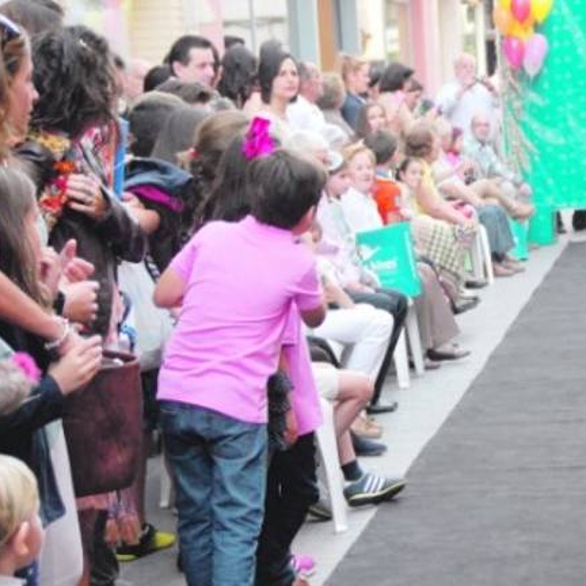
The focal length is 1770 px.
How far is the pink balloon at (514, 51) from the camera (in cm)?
1654.7
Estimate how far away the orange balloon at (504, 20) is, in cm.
1637.5
